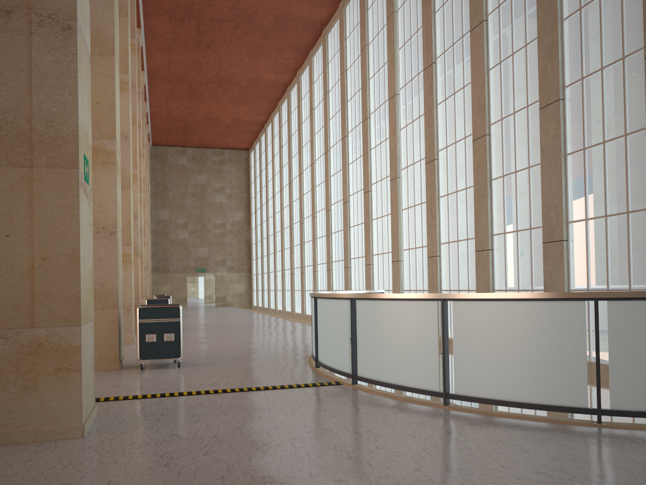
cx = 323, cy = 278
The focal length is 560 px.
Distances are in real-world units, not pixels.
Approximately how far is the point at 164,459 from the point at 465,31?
17.0 metres

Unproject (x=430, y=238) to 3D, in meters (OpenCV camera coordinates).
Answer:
(3.97, -1.50, 20.61)

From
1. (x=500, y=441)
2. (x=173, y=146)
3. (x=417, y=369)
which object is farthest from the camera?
(x=173, y=146)

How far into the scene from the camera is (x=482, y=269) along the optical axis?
17322mm

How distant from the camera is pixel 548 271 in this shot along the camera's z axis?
47.1ft

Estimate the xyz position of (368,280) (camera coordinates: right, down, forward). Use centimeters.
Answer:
(220, 8, 2683)

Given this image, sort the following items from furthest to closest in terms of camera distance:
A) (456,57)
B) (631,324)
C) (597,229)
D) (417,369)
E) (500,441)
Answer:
1. (456,57)
2. (597,229)
3. (417,369)
4. (631,324)
5. (500,441)

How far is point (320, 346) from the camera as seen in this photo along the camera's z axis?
12.6m

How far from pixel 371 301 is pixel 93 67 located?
922 centimetres

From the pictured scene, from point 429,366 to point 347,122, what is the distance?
23.0 m

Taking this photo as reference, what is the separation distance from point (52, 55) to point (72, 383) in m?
4.28

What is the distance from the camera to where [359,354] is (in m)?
10.5

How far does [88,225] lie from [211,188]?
2143 inches

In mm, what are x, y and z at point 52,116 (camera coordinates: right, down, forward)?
(-3524, -2118, 7278)

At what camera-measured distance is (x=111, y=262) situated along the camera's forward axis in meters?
13.6

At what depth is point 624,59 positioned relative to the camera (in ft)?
39.6

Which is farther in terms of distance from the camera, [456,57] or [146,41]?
[146,41]

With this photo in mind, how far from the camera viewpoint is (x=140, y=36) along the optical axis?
33.2m

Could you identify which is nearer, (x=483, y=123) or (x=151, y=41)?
(x=483, y=123)

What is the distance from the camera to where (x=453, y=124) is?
19151 millimetres

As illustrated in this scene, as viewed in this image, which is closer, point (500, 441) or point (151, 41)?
point (500, 441)

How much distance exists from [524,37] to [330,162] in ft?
60.0

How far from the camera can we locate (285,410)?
28.4 feet
